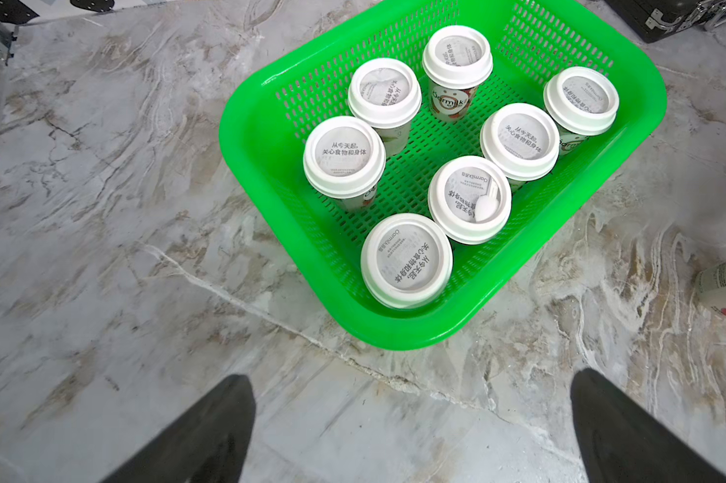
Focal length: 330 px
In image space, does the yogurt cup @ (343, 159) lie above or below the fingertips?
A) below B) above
B
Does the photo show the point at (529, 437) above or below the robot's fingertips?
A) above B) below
B
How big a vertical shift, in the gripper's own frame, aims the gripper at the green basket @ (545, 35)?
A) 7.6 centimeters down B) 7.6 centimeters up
B
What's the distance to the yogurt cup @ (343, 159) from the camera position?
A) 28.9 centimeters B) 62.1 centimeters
A
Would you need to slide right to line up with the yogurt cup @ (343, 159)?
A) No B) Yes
A
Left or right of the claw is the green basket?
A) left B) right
B
